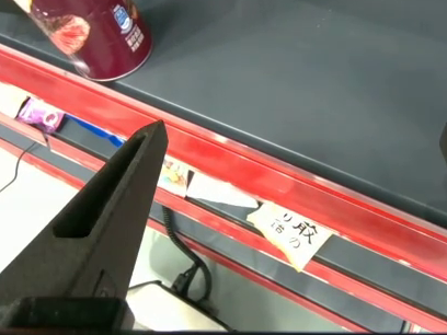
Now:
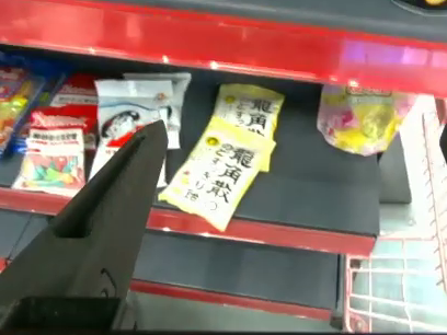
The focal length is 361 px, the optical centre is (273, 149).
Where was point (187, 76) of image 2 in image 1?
hidden
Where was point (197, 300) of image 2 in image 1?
[267, 289]
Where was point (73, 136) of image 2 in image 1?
hidden
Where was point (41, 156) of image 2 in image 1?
hidden
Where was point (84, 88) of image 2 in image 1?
hidden
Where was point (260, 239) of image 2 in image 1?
[334, 284]
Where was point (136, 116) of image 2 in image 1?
hidden
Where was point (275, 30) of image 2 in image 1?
[387, 219]
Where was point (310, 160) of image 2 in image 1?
hidden
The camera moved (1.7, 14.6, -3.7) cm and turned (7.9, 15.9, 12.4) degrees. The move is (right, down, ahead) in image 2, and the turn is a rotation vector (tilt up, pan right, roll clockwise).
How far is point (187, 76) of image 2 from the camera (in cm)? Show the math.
In image 1: hidden, so can't triangulate
Depth by eye ≈ 72.9 cm
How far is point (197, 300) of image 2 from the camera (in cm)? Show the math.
In image 1: (267, 289)
Lens distortion: small
Without the rotation = (267, 289) rotated by (-7.9, -15.9, -12.4) degrees = (200, 365)
Parallax in y = 365 − 300 = 65 px
Pixels from centre = 365 − 149 = 216 px
Depth = (focal length × move down − pixels from centre × move ahead) ÷ parallax = (361 × 14.6 − 216 × (-3.7)) ÷ 65 = (5270.6 − (-799.2)) ÷ 65 = 6069.8 ÷ 65 = 93.4 cm
